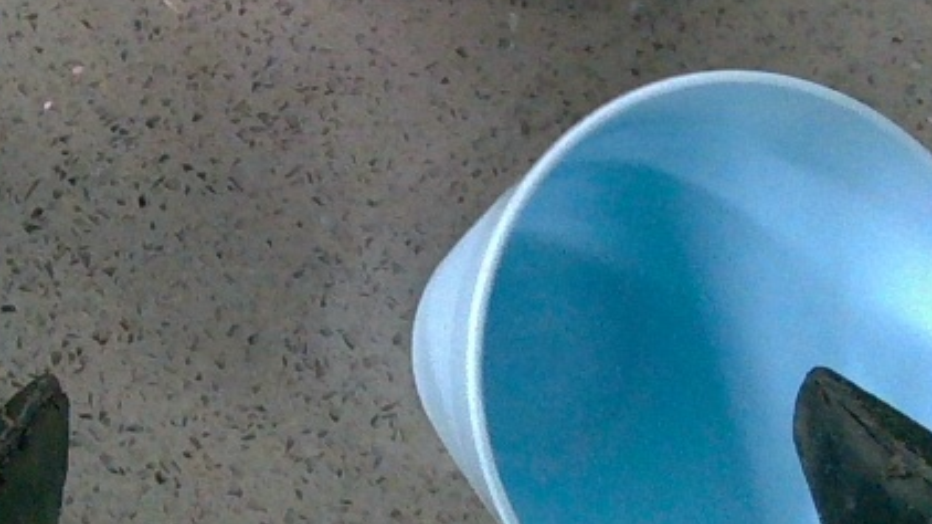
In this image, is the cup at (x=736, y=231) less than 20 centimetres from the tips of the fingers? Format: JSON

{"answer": true}

